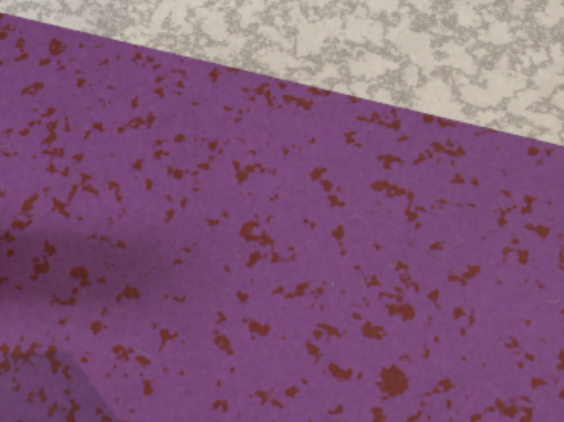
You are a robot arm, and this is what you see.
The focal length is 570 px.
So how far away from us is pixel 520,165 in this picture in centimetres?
Approximately 31.0 centimetres

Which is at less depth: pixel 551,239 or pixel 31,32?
Pixel 551,239

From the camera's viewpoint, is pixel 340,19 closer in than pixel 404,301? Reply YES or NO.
NO

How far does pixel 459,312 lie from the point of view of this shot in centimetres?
Approximately 27.8 centimetres

